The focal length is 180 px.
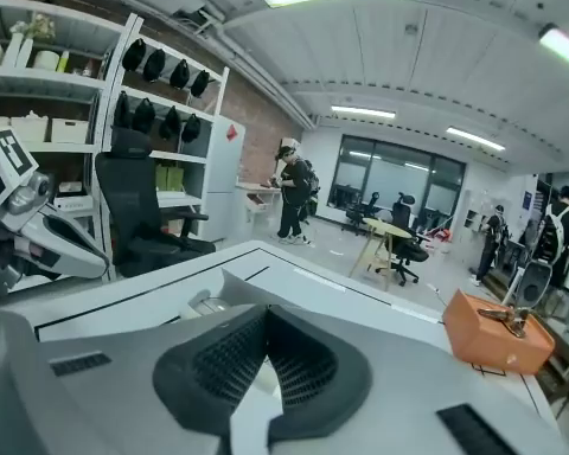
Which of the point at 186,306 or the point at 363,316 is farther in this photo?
the point at 363,316

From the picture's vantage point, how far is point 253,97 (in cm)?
270.7

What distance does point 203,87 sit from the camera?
1.192m

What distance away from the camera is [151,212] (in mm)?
985

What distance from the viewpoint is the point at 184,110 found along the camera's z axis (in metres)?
1.183

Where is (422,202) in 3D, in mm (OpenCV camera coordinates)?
(3566, -610, 3993)

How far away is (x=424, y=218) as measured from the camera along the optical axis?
4.026 meters

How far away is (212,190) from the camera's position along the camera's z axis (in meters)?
1.913

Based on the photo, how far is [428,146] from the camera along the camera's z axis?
3580 millimetres

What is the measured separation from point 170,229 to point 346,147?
4678mm

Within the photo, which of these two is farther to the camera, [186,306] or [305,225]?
[305,225]

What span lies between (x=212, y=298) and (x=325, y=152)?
203.79 inches

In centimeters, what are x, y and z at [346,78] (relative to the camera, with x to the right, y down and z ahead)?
(110.2, -249.8, 240.7)

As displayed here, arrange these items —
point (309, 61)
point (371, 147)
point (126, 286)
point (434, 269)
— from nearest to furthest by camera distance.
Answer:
1. point (126, 286)
2. point (309, 61)
3. point (434, 269)
4. point (371, 147)

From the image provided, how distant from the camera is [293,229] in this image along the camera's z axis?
2969 millimetres

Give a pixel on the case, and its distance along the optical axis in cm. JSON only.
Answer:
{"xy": [204, 303], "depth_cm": 25.6}

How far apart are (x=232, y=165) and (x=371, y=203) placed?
3.480 meters

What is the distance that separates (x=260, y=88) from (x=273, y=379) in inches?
140.79
